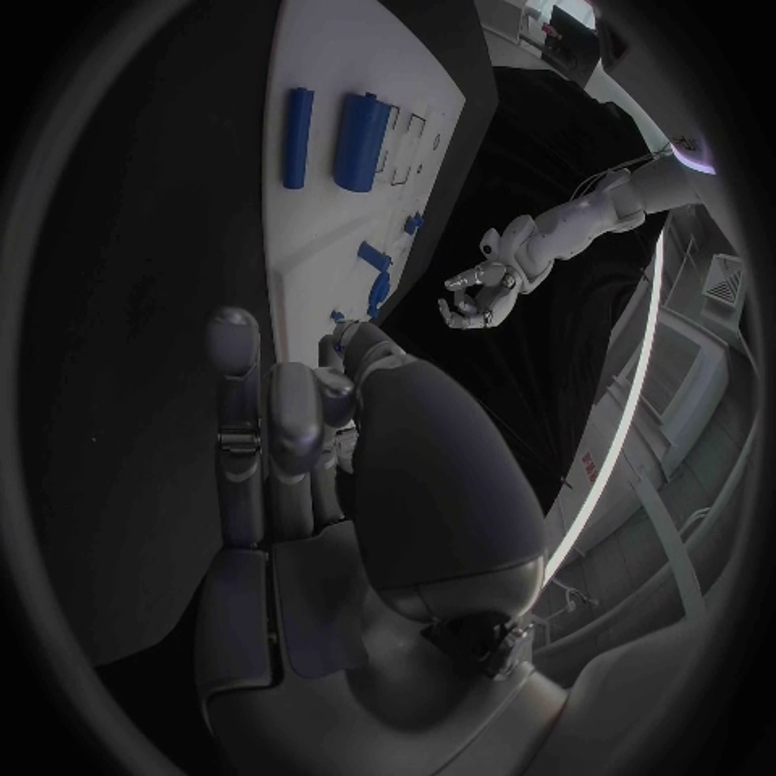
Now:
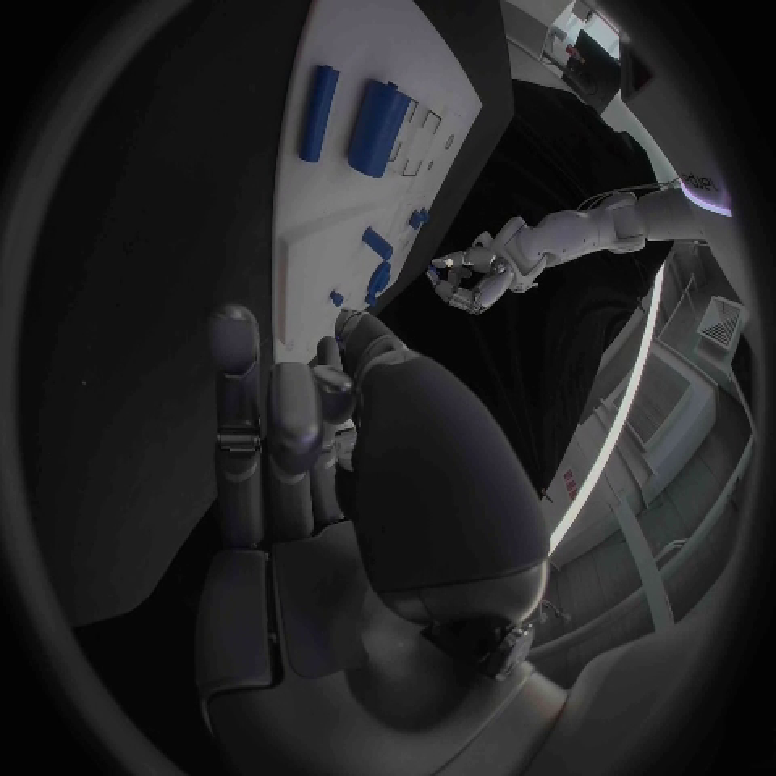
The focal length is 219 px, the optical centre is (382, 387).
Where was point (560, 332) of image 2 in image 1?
[566, 315]
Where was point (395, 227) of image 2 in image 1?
[390, 236]
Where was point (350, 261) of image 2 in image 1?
[347, 278]
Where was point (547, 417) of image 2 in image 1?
[560, 403]
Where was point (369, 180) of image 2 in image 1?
[358, 195]
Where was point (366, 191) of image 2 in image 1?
[356, 206]
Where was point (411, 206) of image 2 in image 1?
[404, 212]
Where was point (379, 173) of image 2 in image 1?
[367, 187]
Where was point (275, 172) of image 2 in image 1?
[261, 204]
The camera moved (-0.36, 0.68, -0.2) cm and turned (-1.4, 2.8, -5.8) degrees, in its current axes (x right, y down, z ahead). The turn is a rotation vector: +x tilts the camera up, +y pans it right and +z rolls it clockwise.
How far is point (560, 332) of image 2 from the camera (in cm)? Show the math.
Match in image 1: (566, 315)
Lens distortion: too large to triangulate
Estimated depth ≈ 80.7 cm
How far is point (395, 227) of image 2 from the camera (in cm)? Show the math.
Match in image 1: (390, 236)
Lens distortion: too large to triangulate
Estimated depth ≈ 30.9 cm
